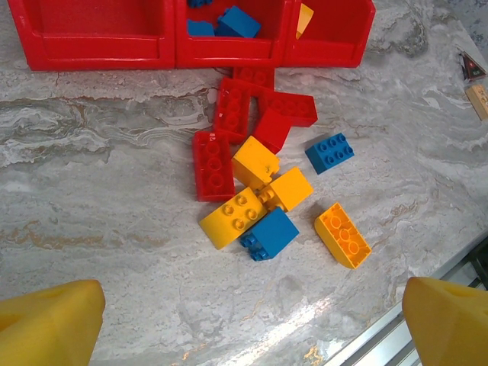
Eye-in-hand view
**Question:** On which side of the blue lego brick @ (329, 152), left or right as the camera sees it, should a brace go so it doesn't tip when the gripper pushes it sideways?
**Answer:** right

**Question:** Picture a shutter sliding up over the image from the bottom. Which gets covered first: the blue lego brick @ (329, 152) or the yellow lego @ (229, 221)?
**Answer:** the yellow lego

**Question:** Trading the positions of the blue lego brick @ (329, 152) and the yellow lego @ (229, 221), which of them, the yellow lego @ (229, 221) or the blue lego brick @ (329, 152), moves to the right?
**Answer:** the yellow lego

